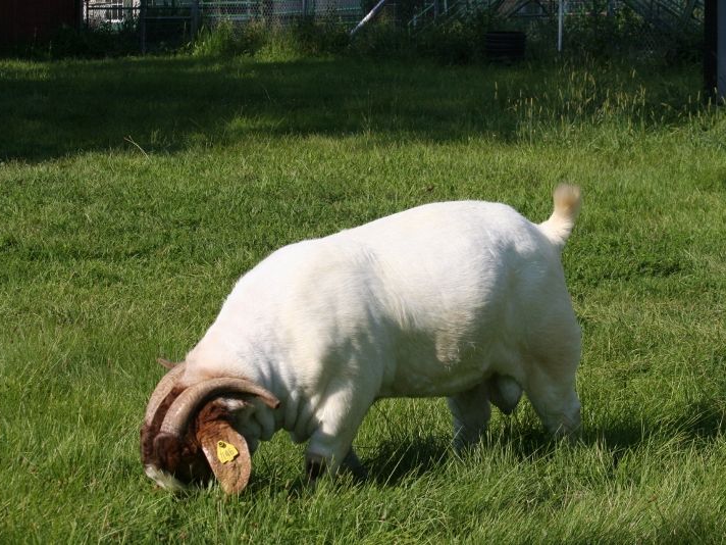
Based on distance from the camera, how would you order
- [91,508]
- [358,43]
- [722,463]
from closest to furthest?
[91,508] → [722,463] → [358,43]

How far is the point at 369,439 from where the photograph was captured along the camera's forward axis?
5203 millimetres

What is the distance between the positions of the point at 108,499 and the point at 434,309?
1.43 m

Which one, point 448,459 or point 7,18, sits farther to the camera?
point 7,18

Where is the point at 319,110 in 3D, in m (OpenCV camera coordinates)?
(-0.56, -2.08, 14.84)

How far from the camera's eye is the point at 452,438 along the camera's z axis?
528cm

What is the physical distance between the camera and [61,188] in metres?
10.7

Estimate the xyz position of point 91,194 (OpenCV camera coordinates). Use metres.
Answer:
(-2.45, -0.70, 10.43)

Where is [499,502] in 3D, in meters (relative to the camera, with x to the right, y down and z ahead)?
(0.52, 0.87, 4.39)

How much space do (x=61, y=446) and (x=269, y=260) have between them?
3.71 feet

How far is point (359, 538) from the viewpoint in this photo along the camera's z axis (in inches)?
160

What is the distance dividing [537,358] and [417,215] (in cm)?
79

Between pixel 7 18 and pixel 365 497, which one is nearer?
pixel 365 497

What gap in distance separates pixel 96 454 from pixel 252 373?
0.97m

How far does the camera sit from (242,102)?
15578 mm

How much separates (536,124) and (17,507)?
30.7 ft

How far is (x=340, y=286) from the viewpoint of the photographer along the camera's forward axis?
171 inches

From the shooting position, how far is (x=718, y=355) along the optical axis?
254 inches

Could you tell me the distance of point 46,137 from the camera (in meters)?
13.7

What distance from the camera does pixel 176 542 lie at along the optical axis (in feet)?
13.0

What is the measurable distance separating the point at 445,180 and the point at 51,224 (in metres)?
3.55

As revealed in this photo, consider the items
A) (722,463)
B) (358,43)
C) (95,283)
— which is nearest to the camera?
(722,463)
